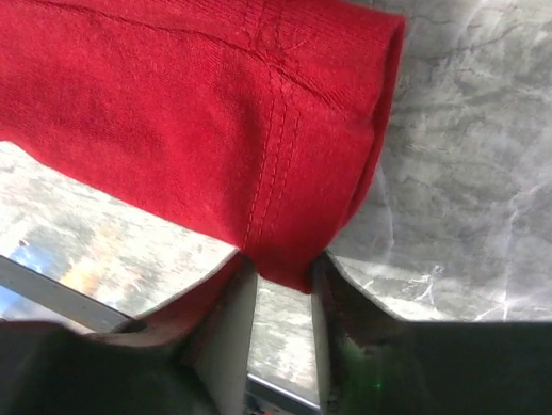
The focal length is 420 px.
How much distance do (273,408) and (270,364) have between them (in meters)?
0.092

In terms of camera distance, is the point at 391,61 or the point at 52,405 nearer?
the point at 52,405

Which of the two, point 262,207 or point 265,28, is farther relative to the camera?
point 262,207

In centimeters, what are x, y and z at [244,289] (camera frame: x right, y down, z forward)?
(-0.8, 2.2, 11.2)

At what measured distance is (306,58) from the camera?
3.42 inches

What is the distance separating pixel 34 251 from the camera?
35.2 cm

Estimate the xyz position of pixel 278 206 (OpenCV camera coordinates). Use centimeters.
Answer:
(0.1, 0.0, 12.1)

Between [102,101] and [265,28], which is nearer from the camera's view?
[265,28]

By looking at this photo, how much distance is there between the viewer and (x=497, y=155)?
0.300ft

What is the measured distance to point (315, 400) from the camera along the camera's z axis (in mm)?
324

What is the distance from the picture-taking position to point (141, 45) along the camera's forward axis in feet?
0.358

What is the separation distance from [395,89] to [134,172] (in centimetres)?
9.8

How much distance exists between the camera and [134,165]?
14.9 centimetres

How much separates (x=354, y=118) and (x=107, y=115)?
0.086 meters

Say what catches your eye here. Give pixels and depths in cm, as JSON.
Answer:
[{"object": "shirt", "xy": [279, 248], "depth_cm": 13.1}]

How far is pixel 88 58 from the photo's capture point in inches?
4.80

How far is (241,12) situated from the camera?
0.086 m

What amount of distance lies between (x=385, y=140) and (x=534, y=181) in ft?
0.116
